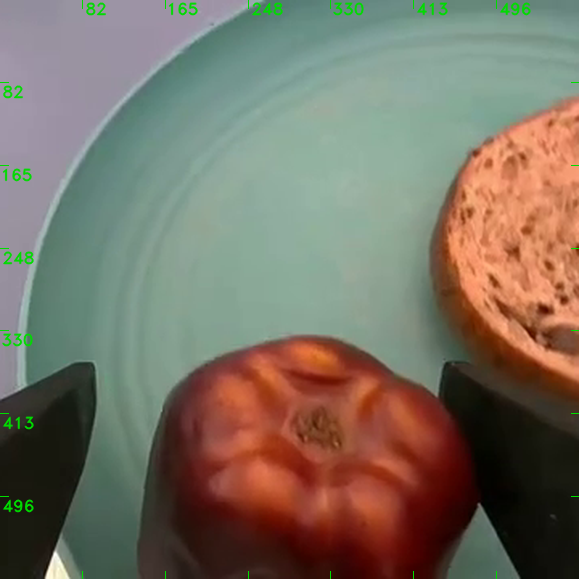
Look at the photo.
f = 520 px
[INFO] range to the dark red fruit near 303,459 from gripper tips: 0.039 m.
